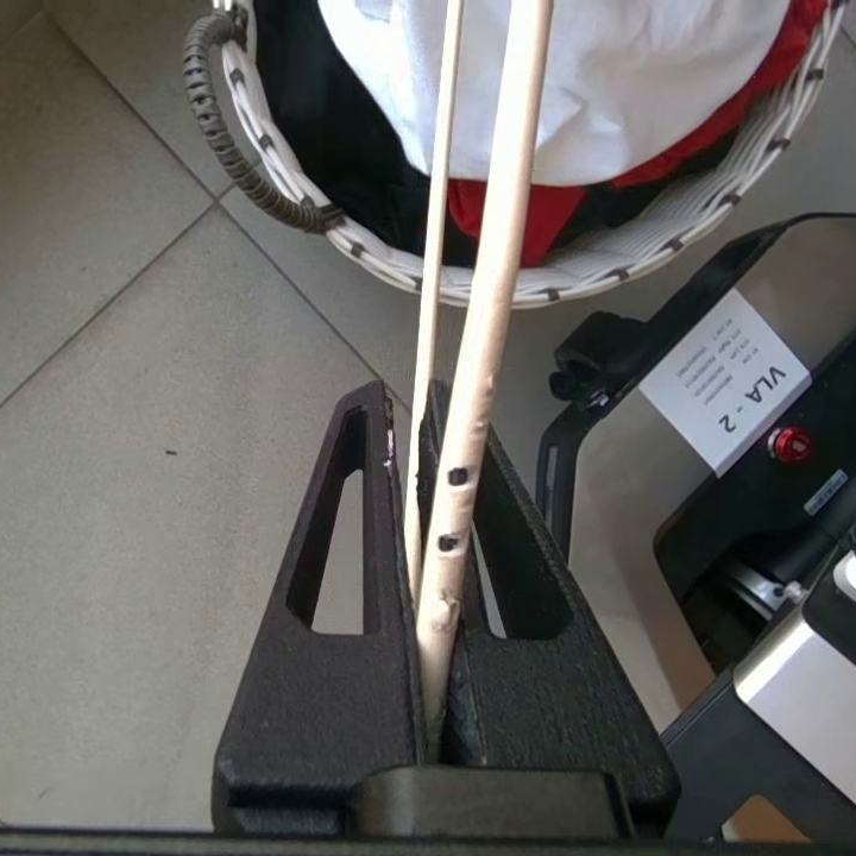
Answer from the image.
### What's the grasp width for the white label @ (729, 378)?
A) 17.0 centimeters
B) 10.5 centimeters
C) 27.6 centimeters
B

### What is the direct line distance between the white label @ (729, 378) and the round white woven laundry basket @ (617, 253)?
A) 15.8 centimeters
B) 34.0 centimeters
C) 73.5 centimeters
A

